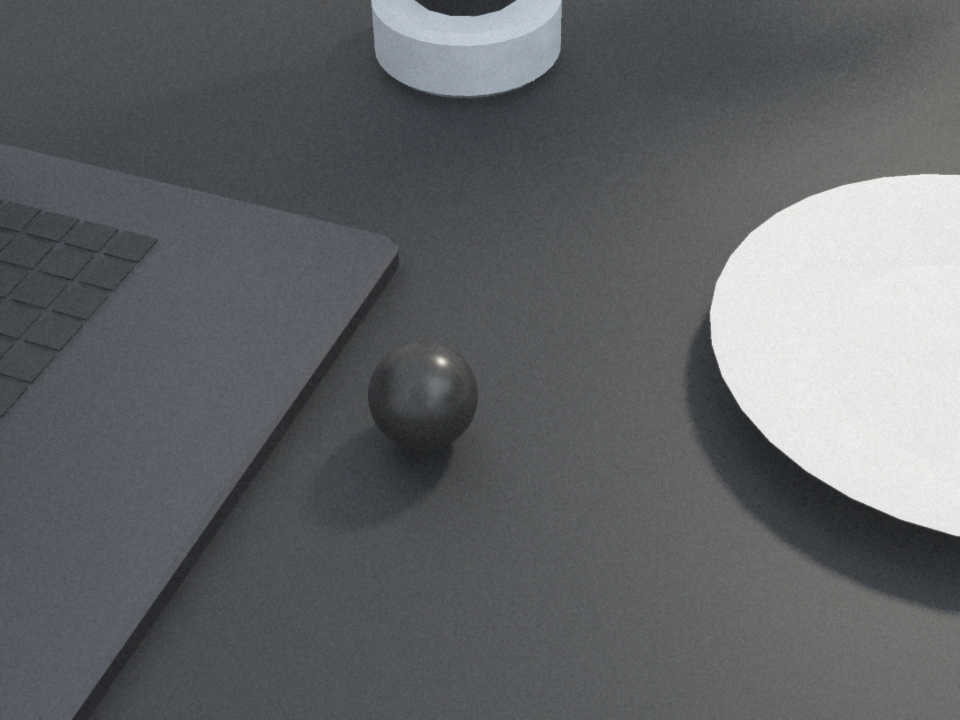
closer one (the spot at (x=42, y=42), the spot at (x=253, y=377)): spot at (x=253, y=377)
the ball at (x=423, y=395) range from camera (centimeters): 55
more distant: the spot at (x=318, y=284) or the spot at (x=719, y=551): spot at (x=318, y=284)
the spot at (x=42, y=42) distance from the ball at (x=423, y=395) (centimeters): 36
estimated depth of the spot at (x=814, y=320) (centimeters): 62
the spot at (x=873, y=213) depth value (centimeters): 65
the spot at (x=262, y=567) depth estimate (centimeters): 54
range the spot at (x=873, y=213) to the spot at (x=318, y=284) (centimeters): 23
